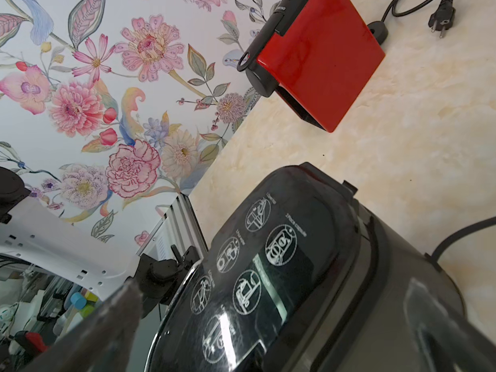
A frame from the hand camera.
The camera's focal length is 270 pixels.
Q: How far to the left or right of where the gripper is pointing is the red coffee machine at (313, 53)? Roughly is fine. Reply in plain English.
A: The lateral move that lines the hand up with the red coffee machine at (313, 53) is 65 millimeters to the right.
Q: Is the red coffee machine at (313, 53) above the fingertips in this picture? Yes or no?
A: Yes.
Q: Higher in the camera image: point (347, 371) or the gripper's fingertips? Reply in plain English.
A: The gripper's fingertips are higher in the camera image.
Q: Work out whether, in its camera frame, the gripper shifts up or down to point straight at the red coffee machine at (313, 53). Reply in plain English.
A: Aiming the end effector at the red coffee machine at (313, 53) requires, in the camera image, a move up.
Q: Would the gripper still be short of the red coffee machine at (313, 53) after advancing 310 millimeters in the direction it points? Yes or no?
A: Yes
